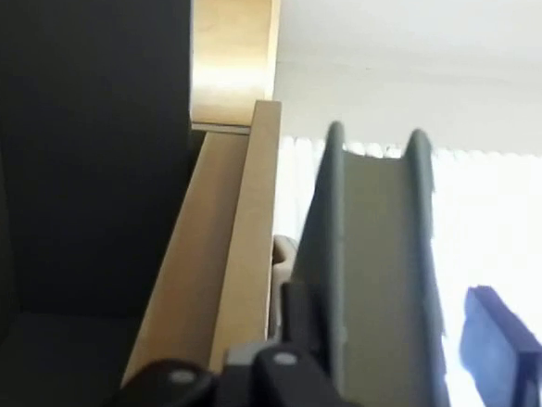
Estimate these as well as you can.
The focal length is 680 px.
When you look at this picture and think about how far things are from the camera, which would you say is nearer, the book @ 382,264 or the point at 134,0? The book @ 382,264
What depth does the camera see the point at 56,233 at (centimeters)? 63.7 cm
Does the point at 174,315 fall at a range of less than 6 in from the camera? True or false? False
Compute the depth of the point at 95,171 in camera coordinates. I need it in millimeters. 595 mm
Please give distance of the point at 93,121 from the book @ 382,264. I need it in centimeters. 43.8 cm
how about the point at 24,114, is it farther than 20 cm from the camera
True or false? True
